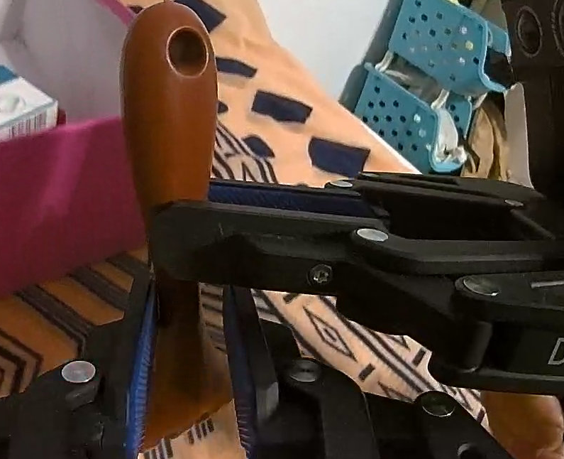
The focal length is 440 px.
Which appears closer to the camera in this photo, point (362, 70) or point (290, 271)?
point (290, 271)

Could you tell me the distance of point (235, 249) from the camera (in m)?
0.10

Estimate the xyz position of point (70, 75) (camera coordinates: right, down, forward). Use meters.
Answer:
(-0.145, -0.106, 0.265)

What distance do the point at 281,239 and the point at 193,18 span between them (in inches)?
2.05

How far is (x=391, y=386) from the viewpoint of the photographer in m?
0.26

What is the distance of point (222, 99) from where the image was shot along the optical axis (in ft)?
1.30

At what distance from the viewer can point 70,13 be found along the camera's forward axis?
0.24m

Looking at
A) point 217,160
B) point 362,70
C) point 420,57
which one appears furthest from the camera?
point 362,70

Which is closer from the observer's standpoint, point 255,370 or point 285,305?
point 255,370

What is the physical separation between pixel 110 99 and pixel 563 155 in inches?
9.39

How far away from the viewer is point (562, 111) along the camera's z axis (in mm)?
121

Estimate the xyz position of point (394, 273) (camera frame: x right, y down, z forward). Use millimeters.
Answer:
(22, 9, 84)

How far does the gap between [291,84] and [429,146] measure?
526 millimetres

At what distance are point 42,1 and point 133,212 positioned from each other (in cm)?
20.3

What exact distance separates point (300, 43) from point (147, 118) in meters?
0.69

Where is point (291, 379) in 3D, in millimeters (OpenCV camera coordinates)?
(3, 29, 81)

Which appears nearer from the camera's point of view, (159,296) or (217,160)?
(159,296)

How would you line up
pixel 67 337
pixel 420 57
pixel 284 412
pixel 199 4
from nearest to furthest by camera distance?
pixel 284 412, pixel 67 337, pixel 199 4, pixel 420 57

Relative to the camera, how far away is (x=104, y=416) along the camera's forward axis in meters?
0.07

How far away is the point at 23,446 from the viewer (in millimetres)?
56

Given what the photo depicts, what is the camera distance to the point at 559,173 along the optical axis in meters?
0.13

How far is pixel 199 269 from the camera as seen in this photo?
0.316 ft

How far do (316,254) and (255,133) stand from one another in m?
0.30
